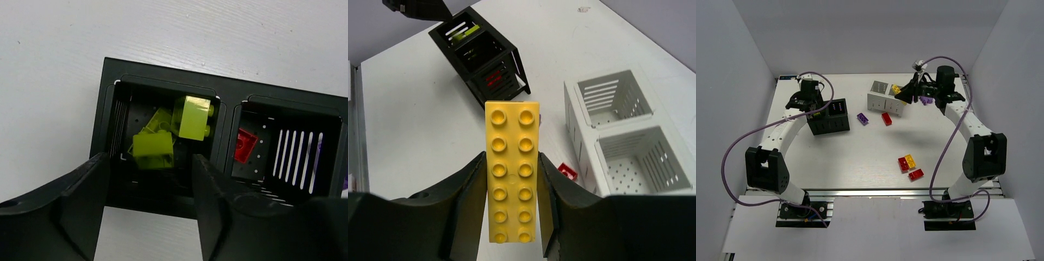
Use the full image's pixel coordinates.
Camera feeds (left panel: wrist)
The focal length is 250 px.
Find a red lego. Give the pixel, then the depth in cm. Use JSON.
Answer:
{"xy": [245, 145], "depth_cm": 28.1}

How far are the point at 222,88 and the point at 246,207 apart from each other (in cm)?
12.5

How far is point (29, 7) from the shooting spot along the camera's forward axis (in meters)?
0.295

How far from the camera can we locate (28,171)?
303mm

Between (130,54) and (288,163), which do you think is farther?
(130,54)

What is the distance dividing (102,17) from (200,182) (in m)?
0.264

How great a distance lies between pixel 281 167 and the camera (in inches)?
10.43

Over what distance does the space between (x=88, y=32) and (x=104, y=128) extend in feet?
0.587

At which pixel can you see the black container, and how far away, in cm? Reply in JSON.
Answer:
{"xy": [170, 71], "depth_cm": 18.1}

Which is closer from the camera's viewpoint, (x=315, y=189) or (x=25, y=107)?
(x=315, y=189)

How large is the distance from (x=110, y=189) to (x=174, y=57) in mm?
191

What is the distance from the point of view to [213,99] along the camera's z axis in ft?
0.615

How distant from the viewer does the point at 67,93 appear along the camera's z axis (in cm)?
30.3

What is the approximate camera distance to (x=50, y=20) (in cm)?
29.8

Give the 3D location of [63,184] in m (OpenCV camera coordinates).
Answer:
(-0.042, 0.020, 0.093)

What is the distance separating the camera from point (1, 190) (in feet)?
0.988

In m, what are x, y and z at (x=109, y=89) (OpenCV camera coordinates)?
(-0.046, -0.029, 0.178)

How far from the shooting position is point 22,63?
29.7 centimetres

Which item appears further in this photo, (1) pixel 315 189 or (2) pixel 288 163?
(2) pixel 288 163
